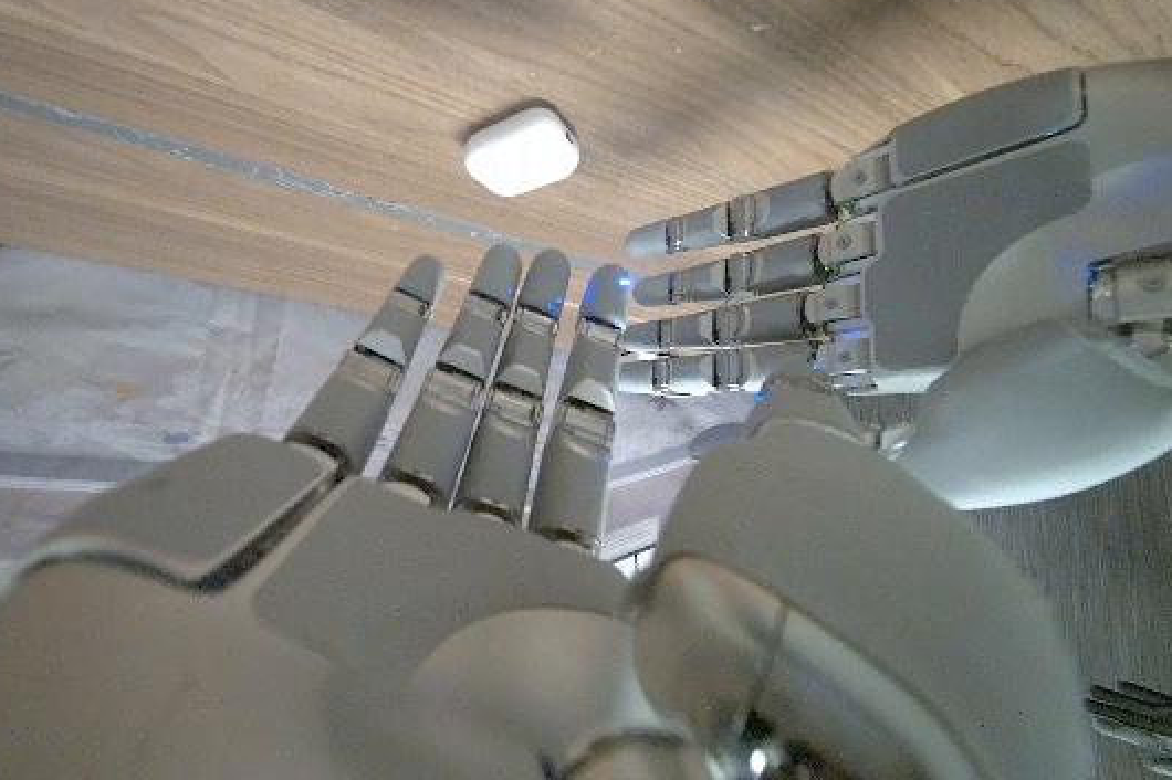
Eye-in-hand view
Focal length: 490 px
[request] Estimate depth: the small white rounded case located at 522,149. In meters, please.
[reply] Roughly 0.253 m
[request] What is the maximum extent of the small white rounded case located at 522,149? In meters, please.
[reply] Roughly 0.061 m
